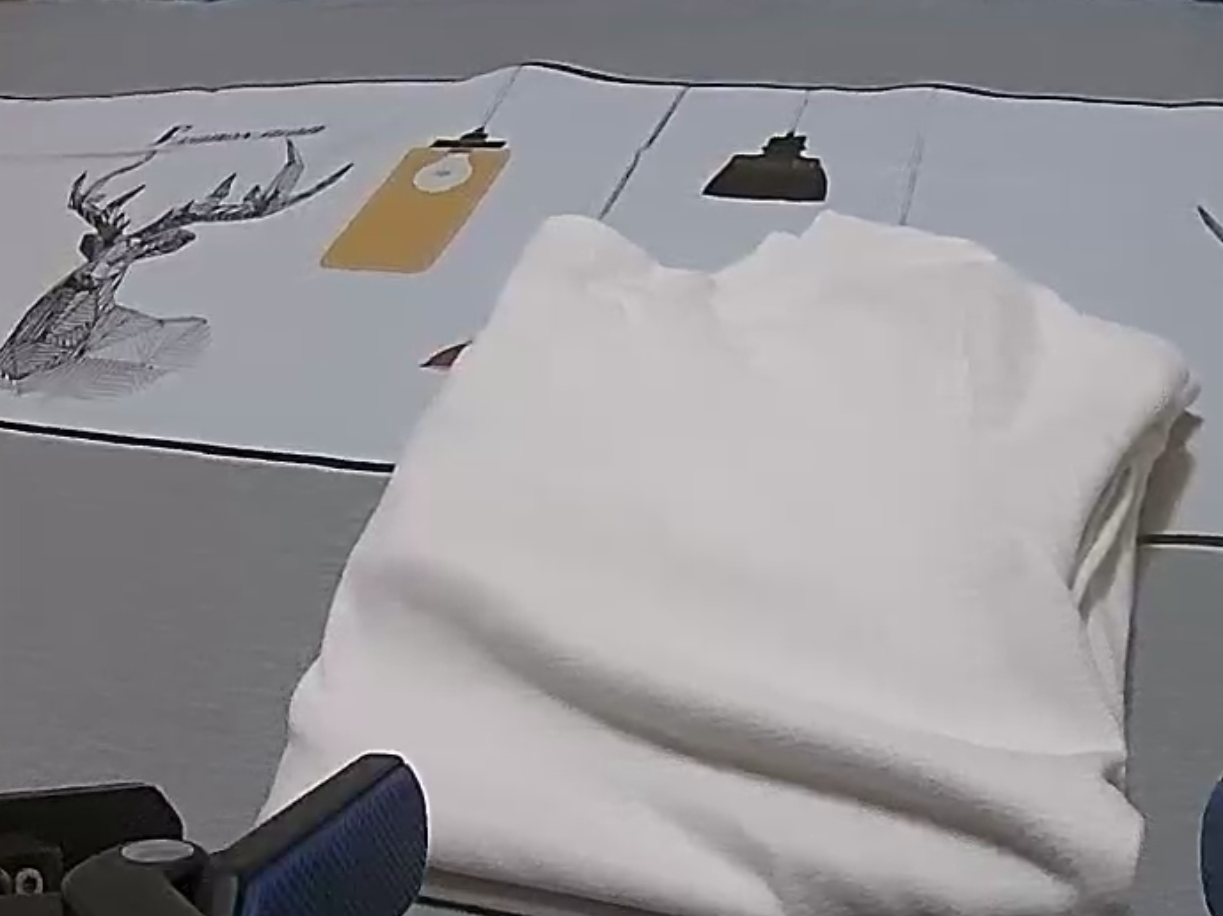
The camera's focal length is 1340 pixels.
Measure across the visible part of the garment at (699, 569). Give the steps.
Physical span ≈ 23.1 cm
Endpoints: (365, 531), (1128, 618)
Span in the image = √((1128 - 365)² + (618 - 531)²) = 768 px
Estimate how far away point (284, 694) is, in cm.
39.5
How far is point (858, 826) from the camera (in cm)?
30.8
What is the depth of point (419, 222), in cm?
60.8
